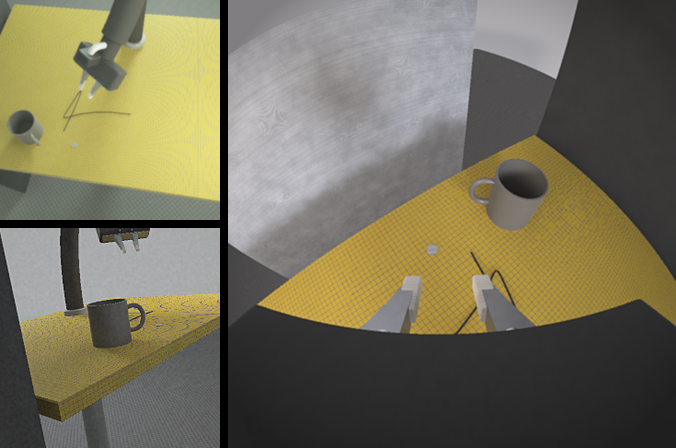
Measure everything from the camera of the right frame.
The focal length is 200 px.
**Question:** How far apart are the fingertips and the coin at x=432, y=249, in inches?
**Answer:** roughly 8.3 inches

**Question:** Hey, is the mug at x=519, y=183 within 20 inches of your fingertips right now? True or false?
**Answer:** true

